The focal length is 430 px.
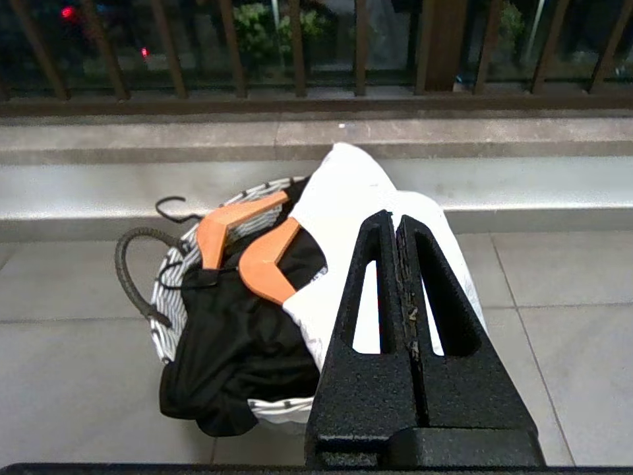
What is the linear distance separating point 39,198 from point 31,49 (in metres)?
0.33

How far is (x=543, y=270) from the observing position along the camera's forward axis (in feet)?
3.09

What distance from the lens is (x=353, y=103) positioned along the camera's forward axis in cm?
91.5

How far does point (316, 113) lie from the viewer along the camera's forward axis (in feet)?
3.07

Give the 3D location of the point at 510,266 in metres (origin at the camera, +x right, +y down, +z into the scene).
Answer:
(0.452, 0.068, 0.958)

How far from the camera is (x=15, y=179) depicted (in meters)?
1.02

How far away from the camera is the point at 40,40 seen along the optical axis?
0.89 m

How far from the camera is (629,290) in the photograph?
881mm

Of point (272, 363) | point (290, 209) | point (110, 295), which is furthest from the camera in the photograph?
point (110, 295)

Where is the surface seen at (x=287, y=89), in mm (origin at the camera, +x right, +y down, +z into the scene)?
(-59, -322, 947)

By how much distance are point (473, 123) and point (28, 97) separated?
0.96m

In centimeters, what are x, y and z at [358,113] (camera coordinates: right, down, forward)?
(9.4, -26.8, 93.0)

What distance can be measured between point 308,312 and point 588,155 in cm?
74.3

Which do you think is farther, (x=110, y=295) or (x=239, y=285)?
(x=110, y=295)

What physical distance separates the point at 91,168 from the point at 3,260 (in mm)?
346

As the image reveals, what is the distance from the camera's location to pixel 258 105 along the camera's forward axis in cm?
93.0

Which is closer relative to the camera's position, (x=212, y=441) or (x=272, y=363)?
(x=272, y=363)

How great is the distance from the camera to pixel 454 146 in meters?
0.88

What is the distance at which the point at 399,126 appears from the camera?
3.006 ft

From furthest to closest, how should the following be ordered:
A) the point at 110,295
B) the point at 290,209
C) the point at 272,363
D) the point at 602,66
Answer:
the point at 110,295 → the point at 602,66 → the point at 290,209 → the point at 272,363

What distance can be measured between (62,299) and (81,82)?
47.1 centimetres

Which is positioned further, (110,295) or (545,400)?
(110,295)

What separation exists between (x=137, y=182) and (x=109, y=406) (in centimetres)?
47.3
